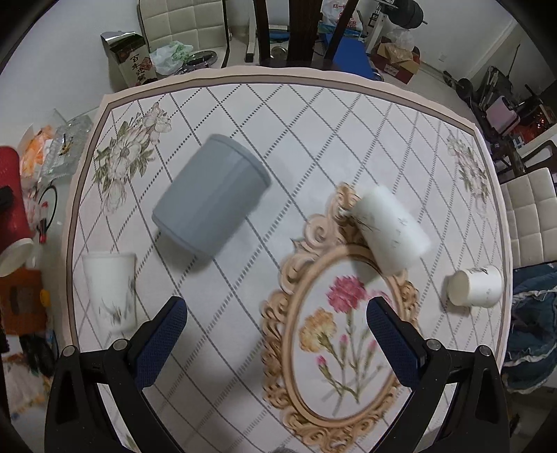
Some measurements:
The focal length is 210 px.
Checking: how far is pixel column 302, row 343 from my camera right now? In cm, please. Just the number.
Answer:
22
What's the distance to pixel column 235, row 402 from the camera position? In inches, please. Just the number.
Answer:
8
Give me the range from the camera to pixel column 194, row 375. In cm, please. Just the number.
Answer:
21
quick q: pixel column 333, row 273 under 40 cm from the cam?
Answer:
Yes.
